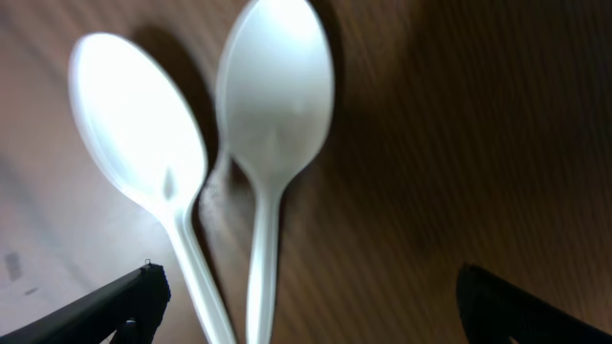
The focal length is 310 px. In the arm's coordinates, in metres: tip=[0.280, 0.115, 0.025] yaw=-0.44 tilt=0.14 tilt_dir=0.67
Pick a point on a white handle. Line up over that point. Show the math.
White handle: pixel (264, 251)
Where the gripper would land: (301, 223)
Gap right in the picture ≈ -0.016 m
Gap up in the picture ≈ -0.013 m
Picture right, in the arm's axes = (cos(yaw), sin(yaw)) = (cos(-0.44), sin(-0.44)) = (0.905, -0.426)
Picture up, in the arm's axes = (-sin(yaw), cos(yaw)) = (0.426, 0.905)
Move = gap right × picture right + gap up × picture up = -0.016 × (0.905, -0.426) + (-0.013) × (0.426, 0.905) = (-0.020, -0.005) m
Target = tip + move = (0.280, 0.115) + (-0.020, -0.005) = (0.260, 0.110) m
Length of the move = √((-0.020)² + (-0.005)²) = 0.021 m
Already lined up (within 0.02 m)? 0.021 ≥ 0.02, so no
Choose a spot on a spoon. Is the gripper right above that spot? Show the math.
Spoon: pixel (141, 138)
Where the gripper would land: (301, 223)
Gap right in the picture ≈ -0.058 m
Gap up in the picture ≈ 0.038 m
Picture right, in the arm's axes = (cos(yaw), sin(yaw)) = (cos(-0.44), sin(-0.44)) = (0.905, -0.426)
Picture up, in the arm's axes = (-sin(yaw), cos(yaw)) = (0.426, 0.905)
Move = gap right × picture right + gap up × picture up = -0.058 × (0.905, -0.426) + 0.038 × (0.426, 0.905) = (-0.036, 0.059) m
Target = tip + move = (0.280, 0.115) + (-0.036, 0.059) = (0.244, 0.174) m
Length of the move = √((-0.036)² + 0.059²) = 0.069 m
Lined up (within 0.02 m)? 0.069 ≥ 0.02, so no
